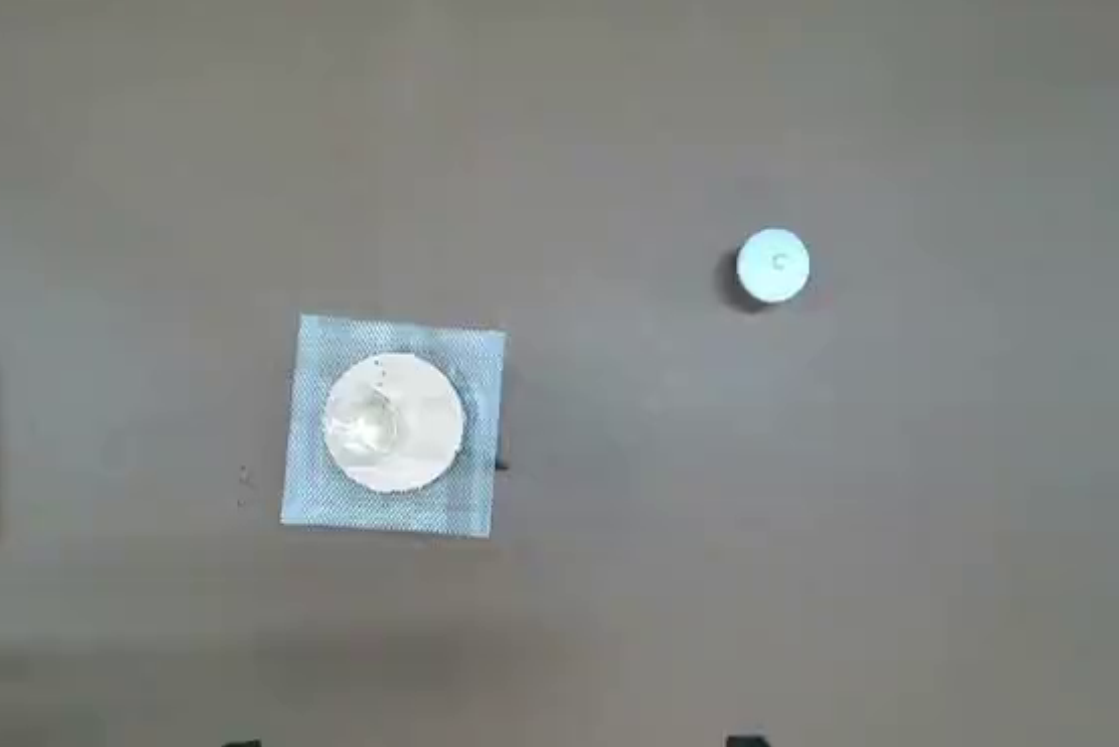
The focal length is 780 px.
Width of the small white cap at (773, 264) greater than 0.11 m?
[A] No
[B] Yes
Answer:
[A] No
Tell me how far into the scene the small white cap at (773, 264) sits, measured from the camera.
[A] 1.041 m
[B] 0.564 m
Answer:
[B] 0.564 m
